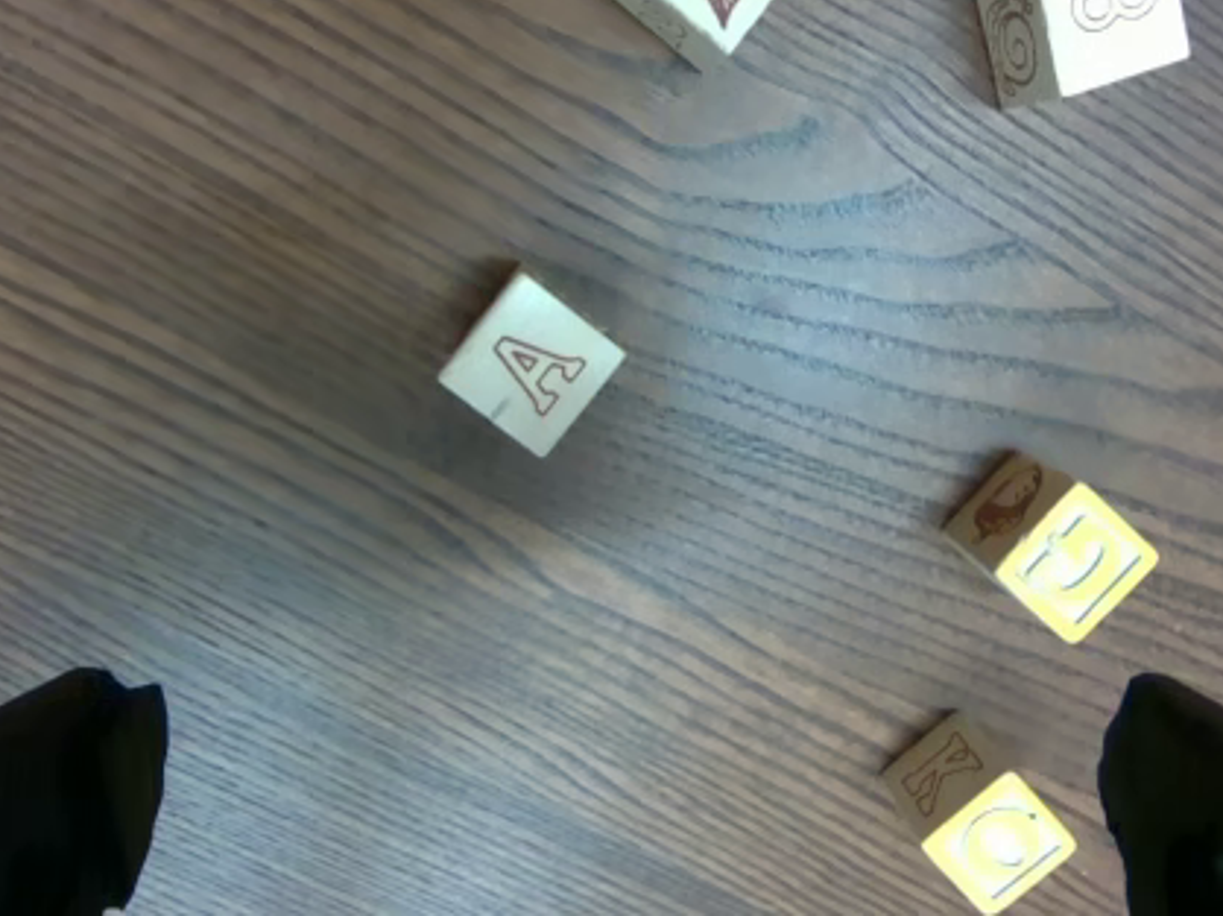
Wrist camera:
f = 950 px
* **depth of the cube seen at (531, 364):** 21 cm
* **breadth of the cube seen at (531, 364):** 3 cm
